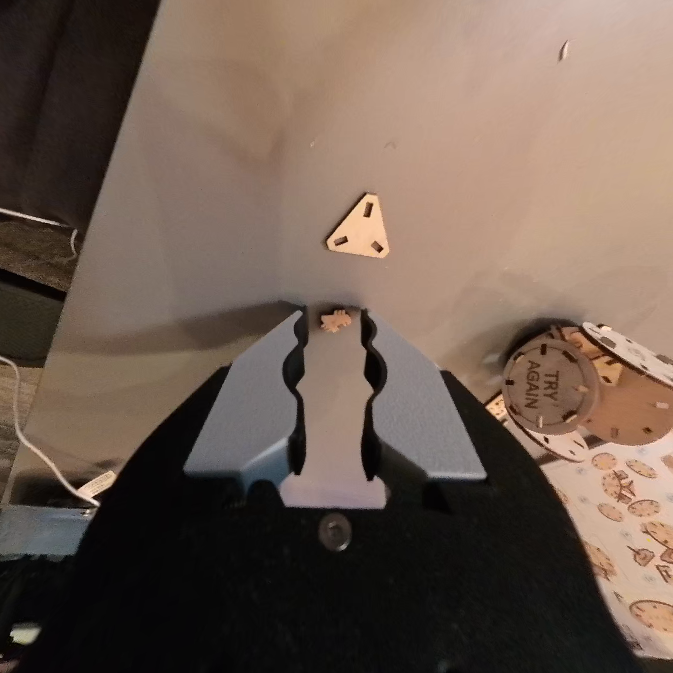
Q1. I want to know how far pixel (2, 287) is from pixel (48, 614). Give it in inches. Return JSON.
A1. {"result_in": 76.6}

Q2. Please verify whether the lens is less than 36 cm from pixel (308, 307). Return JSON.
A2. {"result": true}

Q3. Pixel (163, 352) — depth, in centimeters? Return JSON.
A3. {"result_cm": 16.4}

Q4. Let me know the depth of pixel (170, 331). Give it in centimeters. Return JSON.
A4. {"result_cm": 15.5}

